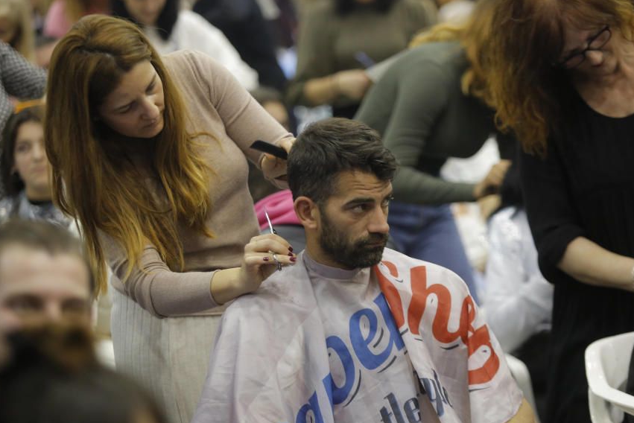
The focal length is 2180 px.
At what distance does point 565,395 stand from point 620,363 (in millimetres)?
400

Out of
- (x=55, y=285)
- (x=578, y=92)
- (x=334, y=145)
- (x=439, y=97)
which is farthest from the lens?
(x=439, y=97)

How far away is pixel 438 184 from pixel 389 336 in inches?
68.1

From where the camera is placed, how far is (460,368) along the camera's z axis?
14.7 feet

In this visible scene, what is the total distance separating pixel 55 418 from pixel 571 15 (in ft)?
8.55

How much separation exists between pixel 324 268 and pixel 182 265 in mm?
342

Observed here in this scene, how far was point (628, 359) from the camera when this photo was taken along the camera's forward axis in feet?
16.7

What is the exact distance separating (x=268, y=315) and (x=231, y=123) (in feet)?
2.24

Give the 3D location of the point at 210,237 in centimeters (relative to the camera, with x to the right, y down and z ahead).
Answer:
(-23, 6, 473)

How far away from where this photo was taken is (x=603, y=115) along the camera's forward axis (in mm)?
5027

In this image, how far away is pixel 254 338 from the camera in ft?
14.0

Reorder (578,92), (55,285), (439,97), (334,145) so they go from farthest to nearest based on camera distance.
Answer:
(439,97)
(578,92)
(334,145)
(55,285)

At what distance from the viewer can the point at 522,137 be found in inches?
202

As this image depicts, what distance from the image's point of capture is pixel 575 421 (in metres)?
5.40

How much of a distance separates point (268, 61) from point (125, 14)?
2.26 meters

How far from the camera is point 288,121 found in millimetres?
8688

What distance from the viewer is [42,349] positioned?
2508 mm

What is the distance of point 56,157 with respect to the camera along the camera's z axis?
181 inches

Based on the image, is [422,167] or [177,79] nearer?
[177,79]

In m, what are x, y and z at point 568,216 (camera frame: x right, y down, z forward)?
(0.60, 0.01, 5.17)

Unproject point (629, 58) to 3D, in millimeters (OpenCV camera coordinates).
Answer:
(711, -348, 4956)

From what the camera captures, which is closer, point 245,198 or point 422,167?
point 245,198
